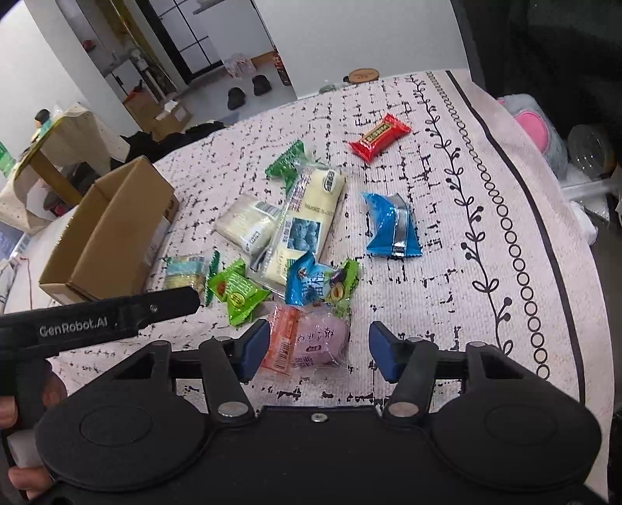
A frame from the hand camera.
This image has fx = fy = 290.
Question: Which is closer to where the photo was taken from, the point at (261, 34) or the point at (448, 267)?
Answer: The point at (448, 267).

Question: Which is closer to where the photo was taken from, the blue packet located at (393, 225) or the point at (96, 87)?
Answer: The blue packet located at (393, 225).

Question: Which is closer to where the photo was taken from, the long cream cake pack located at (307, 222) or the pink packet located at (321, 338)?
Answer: The pink packet.

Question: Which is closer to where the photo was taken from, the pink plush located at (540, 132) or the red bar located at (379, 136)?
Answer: The pink plush.

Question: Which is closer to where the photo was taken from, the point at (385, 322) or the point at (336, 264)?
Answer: The point at (385, 322).

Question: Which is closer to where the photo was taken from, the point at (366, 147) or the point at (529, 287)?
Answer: The point at (529, 287).

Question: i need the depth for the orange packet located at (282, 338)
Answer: Around 210 mm.

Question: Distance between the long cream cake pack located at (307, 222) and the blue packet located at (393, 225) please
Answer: Around 76 mm.

